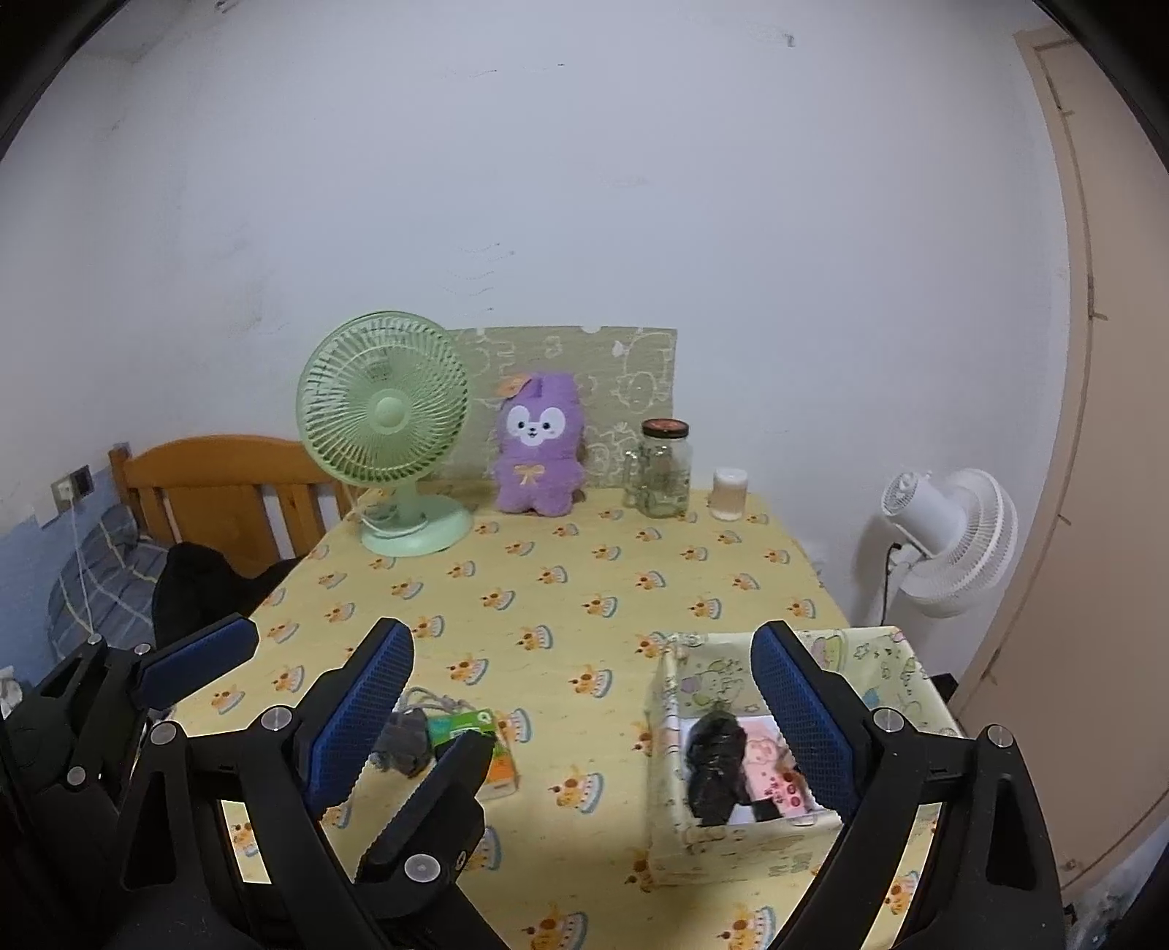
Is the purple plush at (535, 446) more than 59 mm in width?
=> yep
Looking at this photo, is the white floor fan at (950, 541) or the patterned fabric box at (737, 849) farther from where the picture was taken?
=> white floor fan
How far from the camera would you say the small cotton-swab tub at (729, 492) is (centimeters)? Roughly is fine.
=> 66
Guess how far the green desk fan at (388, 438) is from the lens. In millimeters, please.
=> 477
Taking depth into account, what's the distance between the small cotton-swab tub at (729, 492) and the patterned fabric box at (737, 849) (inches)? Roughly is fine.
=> 22
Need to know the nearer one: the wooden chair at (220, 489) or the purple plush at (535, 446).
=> purple plush
